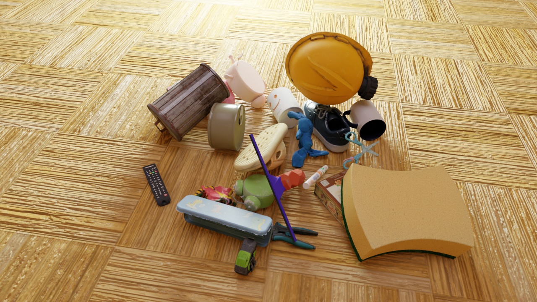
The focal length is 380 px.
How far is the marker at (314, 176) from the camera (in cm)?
95.3
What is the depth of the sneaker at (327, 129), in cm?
110.9
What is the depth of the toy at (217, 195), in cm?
91.4
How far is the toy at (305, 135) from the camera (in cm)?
105.2
